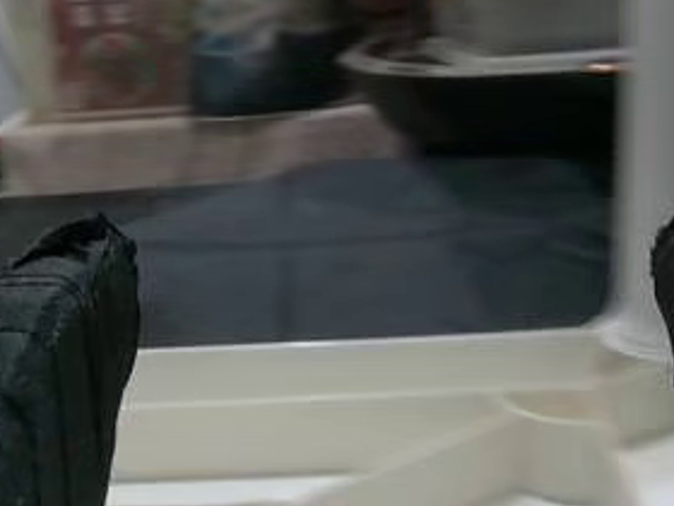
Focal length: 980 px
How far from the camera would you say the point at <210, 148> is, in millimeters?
1215 millimeters
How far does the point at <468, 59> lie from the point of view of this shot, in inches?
34.0 inches
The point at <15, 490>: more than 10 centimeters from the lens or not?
no
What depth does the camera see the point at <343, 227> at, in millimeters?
752 millimeters
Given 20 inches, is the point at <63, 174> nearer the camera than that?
no
